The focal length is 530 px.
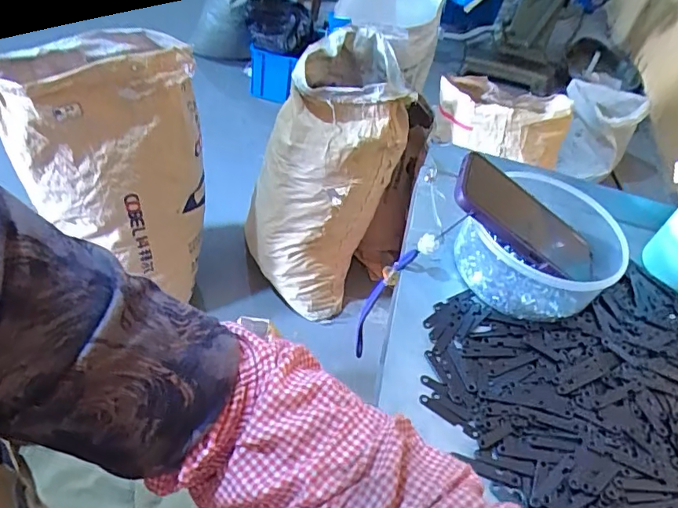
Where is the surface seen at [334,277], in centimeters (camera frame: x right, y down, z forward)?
(-1.2, 6.4, 145.3)

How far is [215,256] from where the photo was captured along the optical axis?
1676mm

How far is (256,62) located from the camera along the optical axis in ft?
6.23

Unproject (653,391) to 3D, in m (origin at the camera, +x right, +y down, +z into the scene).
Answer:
(0.260, 0.114, 0.436)

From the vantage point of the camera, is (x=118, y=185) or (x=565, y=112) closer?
(x=118, y=185)

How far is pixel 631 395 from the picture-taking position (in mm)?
430

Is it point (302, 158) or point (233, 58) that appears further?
point (233, 58)

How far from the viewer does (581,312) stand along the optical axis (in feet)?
1.61

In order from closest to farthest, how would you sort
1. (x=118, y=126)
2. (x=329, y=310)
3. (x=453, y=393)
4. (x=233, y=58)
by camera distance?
1. (x=453, y=393)
2. (x=118, y=126)
3. (x=329, y=310)
4. (x=233, y=58)

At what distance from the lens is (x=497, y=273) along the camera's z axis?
489 mm

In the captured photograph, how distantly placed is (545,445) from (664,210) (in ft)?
1.17

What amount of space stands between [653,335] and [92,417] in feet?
1.53

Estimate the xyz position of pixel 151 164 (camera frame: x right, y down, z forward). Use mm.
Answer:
(-403, -194, 1135)

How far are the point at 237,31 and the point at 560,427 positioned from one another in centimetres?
187.0

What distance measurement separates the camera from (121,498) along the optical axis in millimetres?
482

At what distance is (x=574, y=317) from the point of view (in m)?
0.49

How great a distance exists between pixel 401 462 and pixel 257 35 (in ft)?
5.91

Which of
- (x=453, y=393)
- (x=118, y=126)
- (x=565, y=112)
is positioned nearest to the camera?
(x=453, y=393)

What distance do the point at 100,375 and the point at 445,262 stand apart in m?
0.35

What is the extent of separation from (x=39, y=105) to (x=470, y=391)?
0.90 meters

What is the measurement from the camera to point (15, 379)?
23.8 centimetres

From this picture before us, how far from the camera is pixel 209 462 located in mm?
316

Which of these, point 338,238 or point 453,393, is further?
point 338,238
